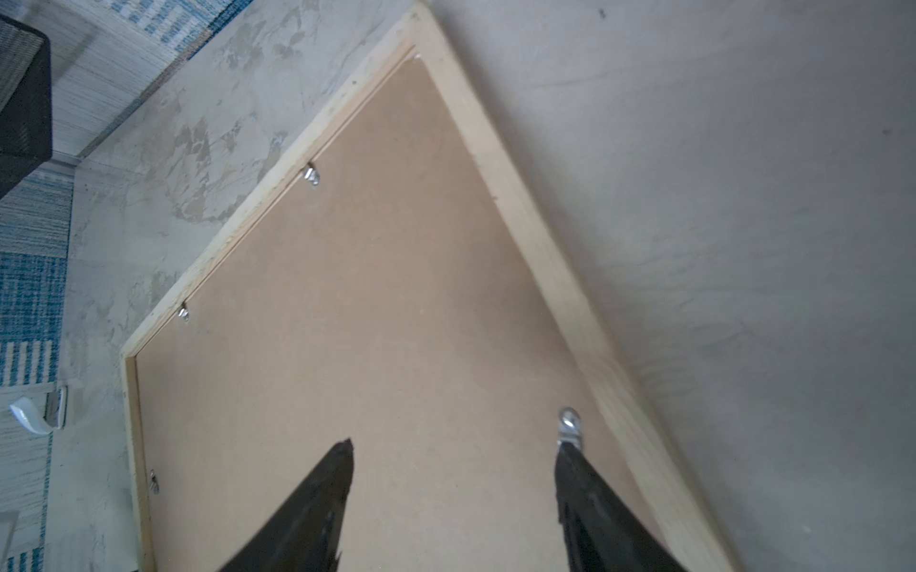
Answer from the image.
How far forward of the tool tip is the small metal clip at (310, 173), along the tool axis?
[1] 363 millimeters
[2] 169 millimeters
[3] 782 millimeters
[2]
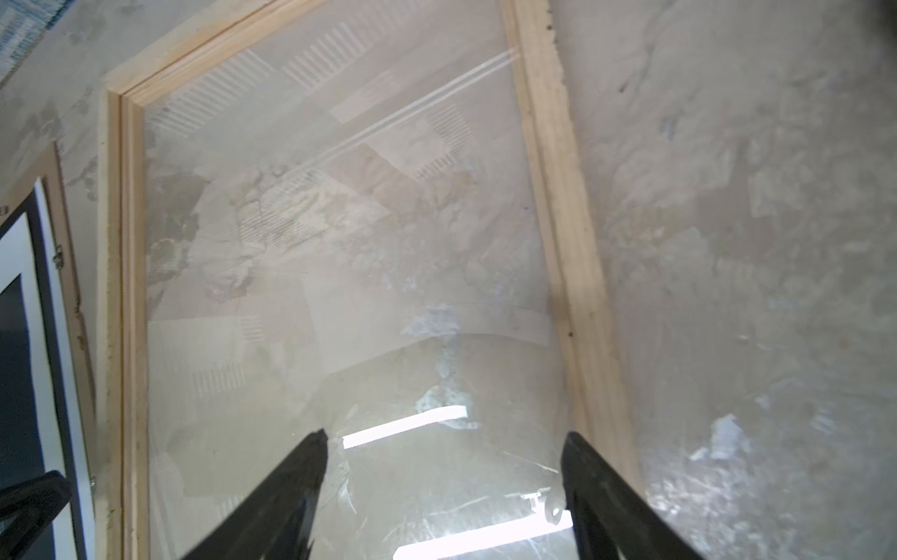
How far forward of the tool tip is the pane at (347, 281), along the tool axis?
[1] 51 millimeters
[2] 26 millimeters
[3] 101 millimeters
[3]
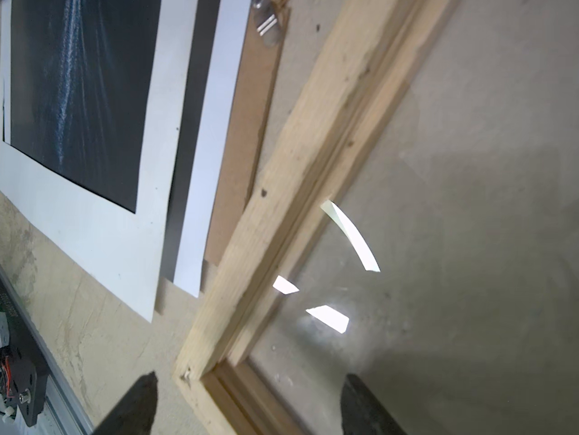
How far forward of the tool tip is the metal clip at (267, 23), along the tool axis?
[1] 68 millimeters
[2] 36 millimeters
[1]
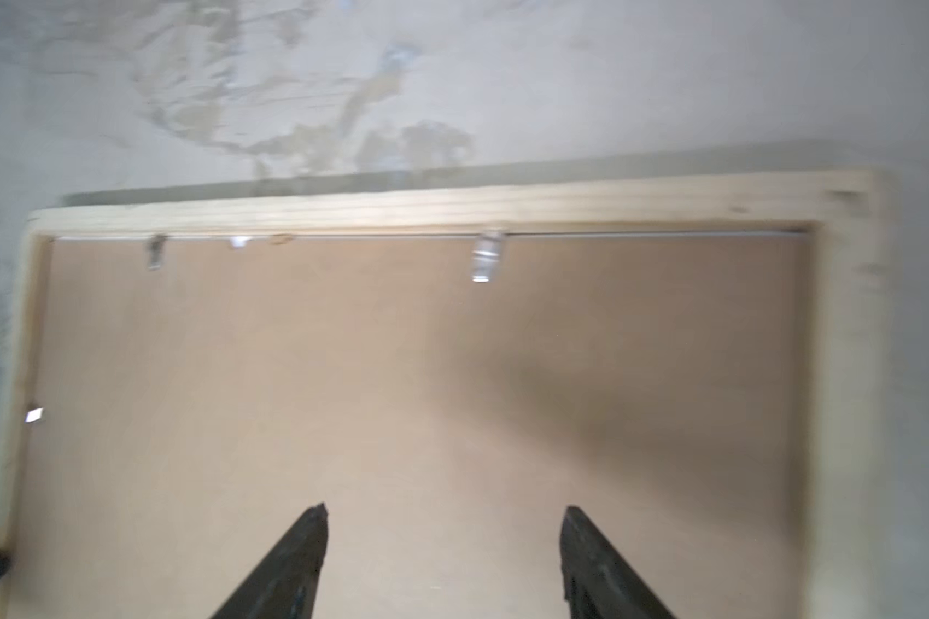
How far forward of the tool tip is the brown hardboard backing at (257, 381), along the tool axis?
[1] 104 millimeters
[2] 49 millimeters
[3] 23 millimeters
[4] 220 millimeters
[1]
